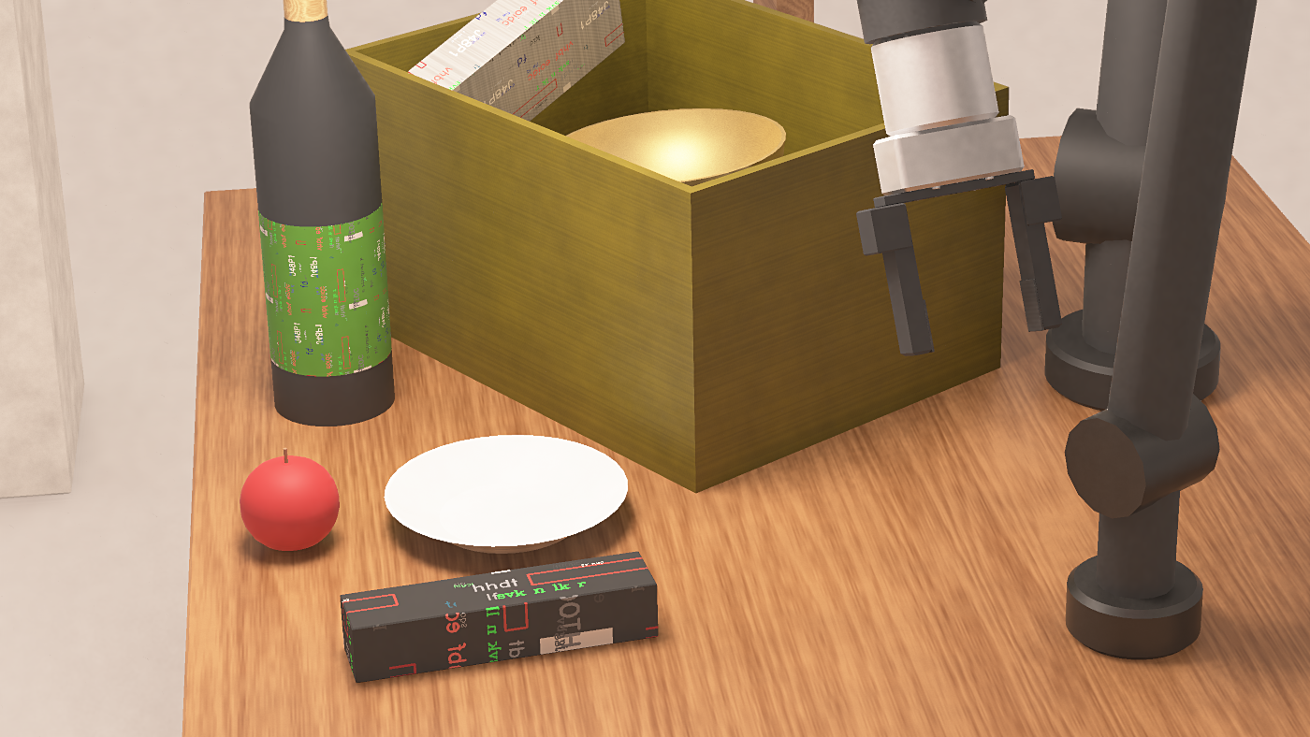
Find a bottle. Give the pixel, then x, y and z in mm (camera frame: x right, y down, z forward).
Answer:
(321, 227), at (-233, -98, 2041)

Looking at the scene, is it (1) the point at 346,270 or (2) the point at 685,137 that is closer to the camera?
(1) the point at 346,270

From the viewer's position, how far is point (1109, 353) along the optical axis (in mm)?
2107

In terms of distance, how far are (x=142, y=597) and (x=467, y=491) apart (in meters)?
1.546

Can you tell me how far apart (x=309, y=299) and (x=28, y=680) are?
4.489 feet

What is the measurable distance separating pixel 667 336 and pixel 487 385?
9.21 inches

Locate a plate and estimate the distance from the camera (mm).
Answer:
(506, 492), 1997 mm

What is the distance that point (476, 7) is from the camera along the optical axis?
5495mm

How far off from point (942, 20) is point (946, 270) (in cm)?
41.4

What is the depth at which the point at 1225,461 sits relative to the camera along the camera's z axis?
202.4cm

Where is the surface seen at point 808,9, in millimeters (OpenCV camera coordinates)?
(199, -464, 3781)

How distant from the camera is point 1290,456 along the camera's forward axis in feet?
6.656

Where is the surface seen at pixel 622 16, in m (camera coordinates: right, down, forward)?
(-0.026, -0.283, 2.347)

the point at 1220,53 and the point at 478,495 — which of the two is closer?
the point at 1220,53

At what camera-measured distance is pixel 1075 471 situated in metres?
1.766

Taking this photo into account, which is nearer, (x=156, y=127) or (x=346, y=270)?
(x=346, y=270)

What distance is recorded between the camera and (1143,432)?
173.1cm

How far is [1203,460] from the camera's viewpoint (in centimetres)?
175.8

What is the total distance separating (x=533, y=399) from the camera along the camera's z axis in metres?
2.119
